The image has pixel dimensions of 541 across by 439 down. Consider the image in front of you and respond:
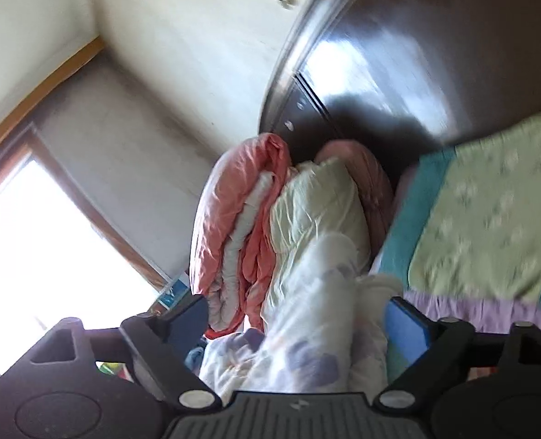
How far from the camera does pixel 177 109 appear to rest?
178.5cm

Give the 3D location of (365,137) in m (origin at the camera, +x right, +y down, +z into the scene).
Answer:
(0.209, -0.183, 0.725)

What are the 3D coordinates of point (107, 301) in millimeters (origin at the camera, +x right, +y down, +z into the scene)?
(-977, 481, 1823)

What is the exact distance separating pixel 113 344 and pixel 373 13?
630mm

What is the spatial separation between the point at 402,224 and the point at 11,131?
2.145 m

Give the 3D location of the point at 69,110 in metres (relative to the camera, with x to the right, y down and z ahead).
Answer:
(-1.304, -0.692, 1.841)

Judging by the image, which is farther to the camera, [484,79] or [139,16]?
[139,16]

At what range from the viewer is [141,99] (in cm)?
195.2

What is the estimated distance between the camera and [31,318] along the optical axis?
1.681 meters

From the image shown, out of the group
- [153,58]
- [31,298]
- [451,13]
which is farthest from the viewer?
[31,298]

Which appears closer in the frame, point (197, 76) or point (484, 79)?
point (484, 79)

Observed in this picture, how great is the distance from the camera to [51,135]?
1.796 meters

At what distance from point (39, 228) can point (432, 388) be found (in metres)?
2.291

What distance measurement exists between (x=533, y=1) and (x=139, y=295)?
6.812 feet

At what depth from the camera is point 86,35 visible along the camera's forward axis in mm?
1705

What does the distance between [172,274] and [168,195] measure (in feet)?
1.467

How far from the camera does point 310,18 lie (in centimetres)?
65.7

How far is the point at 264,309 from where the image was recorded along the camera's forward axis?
0.776 metres

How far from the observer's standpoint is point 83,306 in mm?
1784

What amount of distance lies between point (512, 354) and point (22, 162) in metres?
2.454

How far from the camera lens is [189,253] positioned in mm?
1873

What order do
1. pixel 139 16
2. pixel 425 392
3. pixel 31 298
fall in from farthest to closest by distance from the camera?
pixel 31 298, pixel 139 16, pixel 425 392

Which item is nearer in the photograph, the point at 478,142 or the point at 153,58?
the point at 478,142
